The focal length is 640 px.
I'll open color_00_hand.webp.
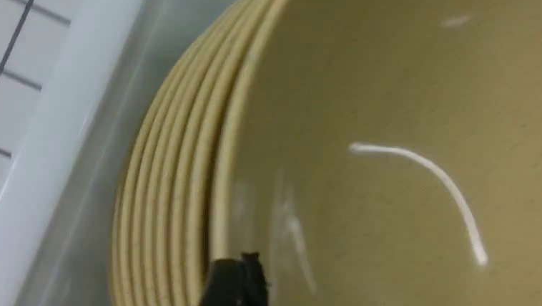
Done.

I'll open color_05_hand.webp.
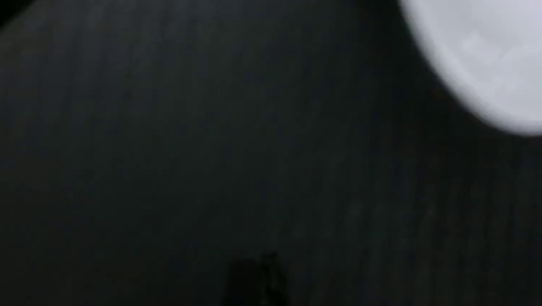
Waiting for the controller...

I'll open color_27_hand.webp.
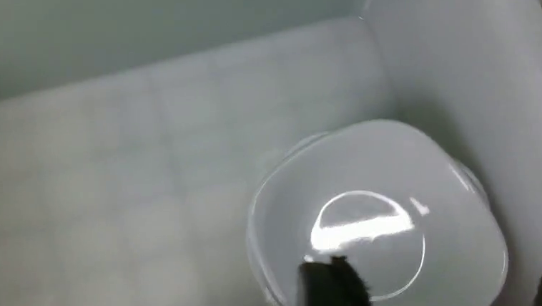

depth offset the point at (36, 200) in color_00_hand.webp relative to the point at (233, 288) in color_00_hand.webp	111 mm
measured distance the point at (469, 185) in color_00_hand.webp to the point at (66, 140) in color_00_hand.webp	169 mm
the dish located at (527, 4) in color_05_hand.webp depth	273 mm
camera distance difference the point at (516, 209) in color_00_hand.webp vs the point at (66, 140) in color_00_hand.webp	69 mm
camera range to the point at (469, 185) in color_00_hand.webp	284 mm
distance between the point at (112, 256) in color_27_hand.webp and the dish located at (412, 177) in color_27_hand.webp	203 mm
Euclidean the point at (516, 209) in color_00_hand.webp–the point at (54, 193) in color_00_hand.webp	187 mm
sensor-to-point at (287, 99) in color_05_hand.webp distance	256 mm
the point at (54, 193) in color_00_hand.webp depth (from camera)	212 mm
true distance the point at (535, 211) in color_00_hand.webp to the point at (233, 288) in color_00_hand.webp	212 mm
